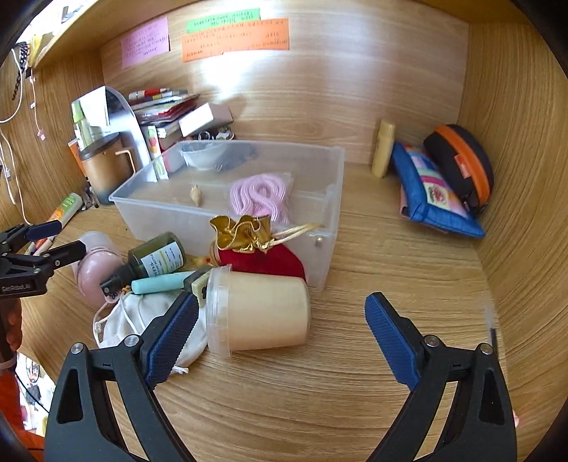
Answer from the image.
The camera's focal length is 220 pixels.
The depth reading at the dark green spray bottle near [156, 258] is 17.9 cm.
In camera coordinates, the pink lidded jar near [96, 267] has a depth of 15.0 cm.
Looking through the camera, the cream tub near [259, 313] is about 12.8 cm away.
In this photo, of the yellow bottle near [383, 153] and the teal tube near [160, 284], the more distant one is the yellow bottle.
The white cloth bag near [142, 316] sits 13.2 cm from the camera.
